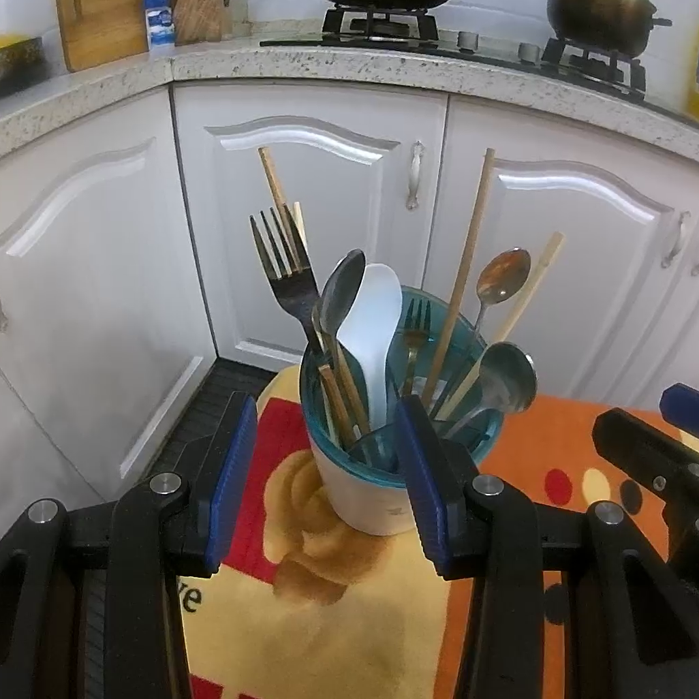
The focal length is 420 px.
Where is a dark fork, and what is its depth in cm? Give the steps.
Position in the image: (289, 271)
Edges: (272, 290), (313, 275)
Span in pixels = sqrt((313 - 272)^2 + (290 - 275)^2) = 44 px
Physical span ≈ 2.2 cm
Distance from the camera = focal length * physical span / span in pixels = 420 * 2.2 / 44 = 21.0 cm
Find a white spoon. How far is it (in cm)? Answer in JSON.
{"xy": [368, 326], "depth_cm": 26.1}
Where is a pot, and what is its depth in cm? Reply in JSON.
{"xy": [595, 9], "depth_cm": 49.0}
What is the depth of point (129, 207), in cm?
60.5
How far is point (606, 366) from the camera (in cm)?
68.4
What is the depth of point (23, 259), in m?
0.42
